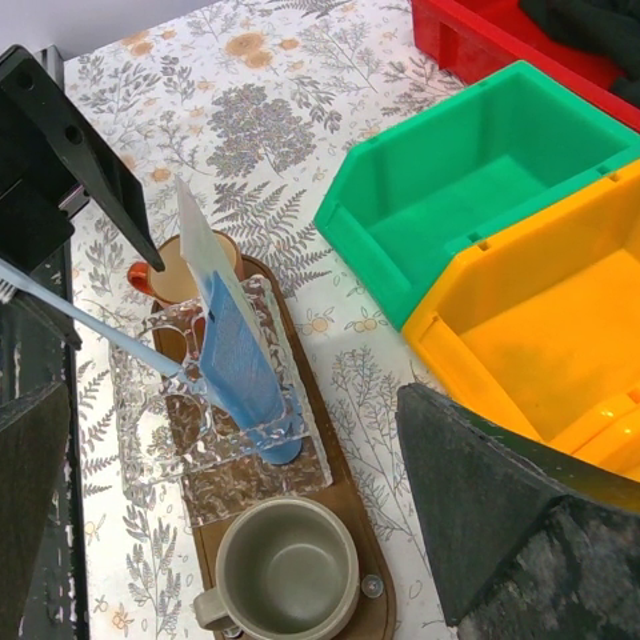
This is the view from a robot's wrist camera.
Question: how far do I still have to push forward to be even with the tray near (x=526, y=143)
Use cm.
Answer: 30.4

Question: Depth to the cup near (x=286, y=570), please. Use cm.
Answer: 30.7

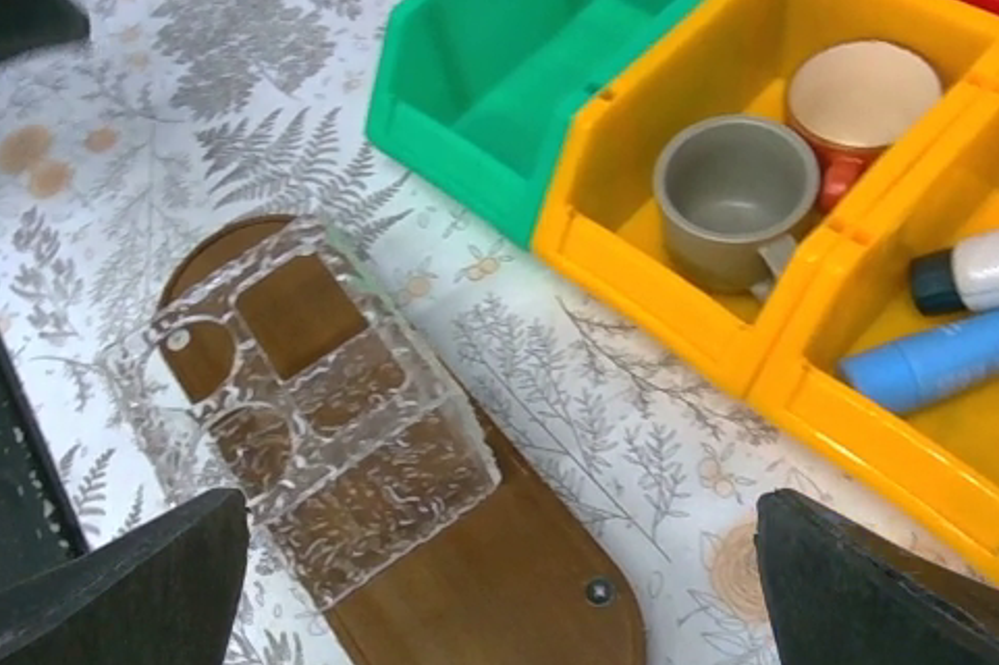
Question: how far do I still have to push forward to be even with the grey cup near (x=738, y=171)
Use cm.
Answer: 24.8

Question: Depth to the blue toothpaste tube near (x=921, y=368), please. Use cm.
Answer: 34.2

